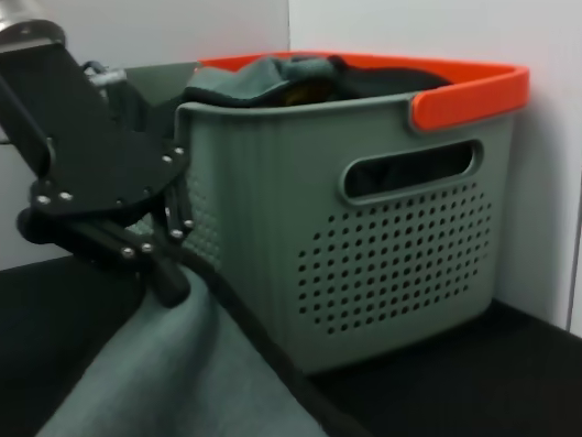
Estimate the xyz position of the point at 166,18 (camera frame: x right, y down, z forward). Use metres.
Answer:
(-0.131, -0.210, 0.701)

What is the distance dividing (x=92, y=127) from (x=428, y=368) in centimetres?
28.6

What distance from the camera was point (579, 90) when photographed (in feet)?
1.569

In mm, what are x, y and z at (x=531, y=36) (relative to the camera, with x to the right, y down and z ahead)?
(178, -135, 503)

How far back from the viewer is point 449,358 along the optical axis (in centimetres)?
48.9

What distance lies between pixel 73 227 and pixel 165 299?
0.056 m

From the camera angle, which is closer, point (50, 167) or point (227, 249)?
point (50, 167)

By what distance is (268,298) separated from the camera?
1.417 feet

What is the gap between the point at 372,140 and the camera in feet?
1.345

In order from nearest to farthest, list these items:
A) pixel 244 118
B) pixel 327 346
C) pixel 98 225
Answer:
pixel 98 225, pixel 244 118, pixel 327 346

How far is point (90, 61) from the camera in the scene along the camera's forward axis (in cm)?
65.8

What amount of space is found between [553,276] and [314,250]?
0.213m

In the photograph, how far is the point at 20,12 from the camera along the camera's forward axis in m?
0.354

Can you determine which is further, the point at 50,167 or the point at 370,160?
the point at 370,160

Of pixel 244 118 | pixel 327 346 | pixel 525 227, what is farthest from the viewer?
pixel 525 227

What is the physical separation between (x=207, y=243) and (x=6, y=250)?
1.045ft

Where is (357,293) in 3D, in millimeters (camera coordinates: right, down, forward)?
(45, 51, 453)

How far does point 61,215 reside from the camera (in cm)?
30.3

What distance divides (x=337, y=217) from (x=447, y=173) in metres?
0.091

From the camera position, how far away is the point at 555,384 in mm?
455

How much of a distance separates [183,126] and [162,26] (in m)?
0.315

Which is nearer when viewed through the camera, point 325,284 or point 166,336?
point 166,336

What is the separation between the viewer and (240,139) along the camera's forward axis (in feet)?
1.283
